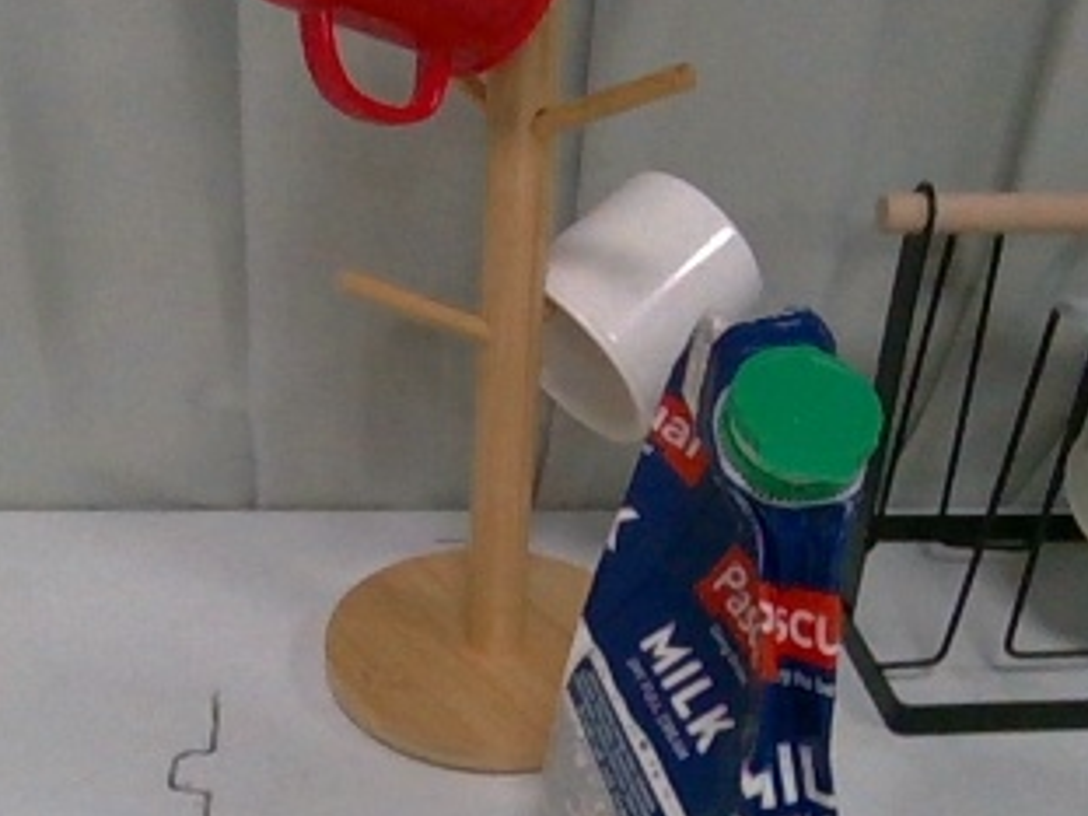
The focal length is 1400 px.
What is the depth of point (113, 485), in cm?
61.4
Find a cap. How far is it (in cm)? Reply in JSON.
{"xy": [799, 418], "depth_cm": 27.3}
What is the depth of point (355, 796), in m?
0.471
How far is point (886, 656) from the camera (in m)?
0.532
